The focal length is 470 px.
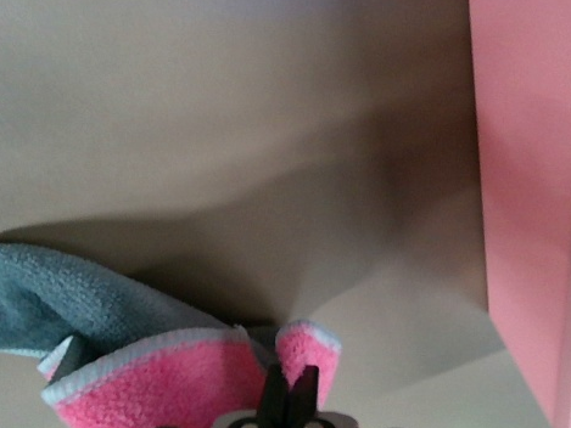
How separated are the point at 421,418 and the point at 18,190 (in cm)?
32.6

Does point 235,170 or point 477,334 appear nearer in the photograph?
point 235,170

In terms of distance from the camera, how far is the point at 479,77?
0.212m

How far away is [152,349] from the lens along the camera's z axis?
173 millimetres

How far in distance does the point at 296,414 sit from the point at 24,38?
0.538ft

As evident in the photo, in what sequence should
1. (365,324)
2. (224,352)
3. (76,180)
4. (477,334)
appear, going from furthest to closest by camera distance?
1. (477,334)
2. (365,324)
3. (76,180)
4. (224,352)

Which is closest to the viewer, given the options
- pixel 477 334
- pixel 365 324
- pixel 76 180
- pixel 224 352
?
pixel 224 352

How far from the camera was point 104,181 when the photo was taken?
217mm

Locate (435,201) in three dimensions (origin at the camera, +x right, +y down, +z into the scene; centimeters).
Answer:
(8.3, -0.7, 25.4)

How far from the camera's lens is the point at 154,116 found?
205mm

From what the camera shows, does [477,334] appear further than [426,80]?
Yes

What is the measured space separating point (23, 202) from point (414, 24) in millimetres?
188

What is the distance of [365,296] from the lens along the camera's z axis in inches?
11.16

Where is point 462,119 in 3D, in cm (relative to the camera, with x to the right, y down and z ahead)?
(8.8, -4.7, 22.9)

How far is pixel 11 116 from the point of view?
0.196 meters

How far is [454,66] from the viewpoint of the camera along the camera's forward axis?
214 mm

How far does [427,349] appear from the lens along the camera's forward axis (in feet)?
1.058

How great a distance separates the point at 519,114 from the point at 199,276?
17.3cm

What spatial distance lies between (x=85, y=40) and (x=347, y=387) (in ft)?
0.870

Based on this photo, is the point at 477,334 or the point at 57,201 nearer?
the point at 57,201

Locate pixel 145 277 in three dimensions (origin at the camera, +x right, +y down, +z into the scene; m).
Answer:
(-0.072, 0.033, 0.249)

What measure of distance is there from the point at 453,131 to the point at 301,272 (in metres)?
0.111

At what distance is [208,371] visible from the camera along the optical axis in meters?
0.174
